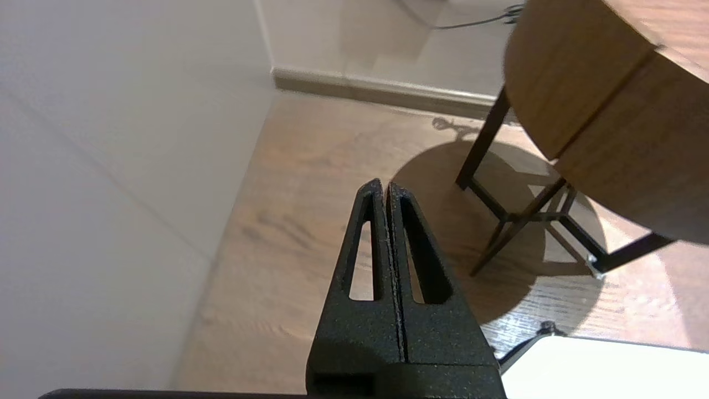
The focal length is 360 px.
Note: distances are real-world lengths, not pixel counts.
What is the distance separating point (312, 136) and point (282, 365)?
53.5 cm

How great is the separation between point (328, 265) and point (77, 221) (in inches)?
18.72

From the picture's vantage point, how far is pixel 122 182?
48.7 centimetres

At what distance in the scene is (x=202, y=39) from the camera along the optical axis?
599 mm

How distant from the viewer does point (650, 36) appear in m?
0.26

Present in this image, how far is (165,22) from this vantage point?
0.50 metres

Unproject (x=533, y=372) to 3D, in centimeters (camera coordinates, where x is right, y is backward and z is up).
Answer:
(23.8, -47.4, -22.1)

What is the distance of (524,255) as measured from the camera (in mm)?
799

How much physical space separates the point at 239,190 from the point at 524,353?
66.8cm

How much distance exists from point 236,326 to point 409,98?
26.63 inches

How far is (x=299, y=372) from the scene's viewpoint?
0.72 meters

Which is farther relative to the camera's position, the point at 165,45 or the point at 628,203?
the point at 165,45

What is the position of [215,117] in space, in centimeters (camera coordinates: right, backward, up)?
(-26.6, -68.9, 16.8)

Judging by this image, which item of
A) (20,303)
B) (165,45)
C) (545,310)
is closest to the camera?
(20,303)

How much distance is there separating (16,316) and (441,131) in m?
0.86

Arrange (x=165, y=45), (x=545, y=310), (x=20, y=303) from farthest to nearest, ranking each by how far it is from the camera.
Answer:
(x=545, y=310)
(x=165, y=45)
(x=20, y=303)

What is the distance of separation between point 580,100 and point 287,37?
67.3 cm

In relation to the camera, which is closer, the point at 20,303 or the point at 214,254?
the point at 20,303

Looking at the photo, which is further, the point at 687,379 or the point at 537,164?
the point at 537,164

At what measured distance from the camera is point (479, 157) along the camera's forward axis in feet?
2.53

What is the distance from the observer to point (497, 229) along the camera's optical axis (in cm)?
78.2

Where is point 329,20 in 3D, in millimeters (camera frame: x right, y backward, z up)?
(-51, -762, 392)

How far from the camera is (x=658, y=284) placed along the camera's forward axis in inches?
29.93
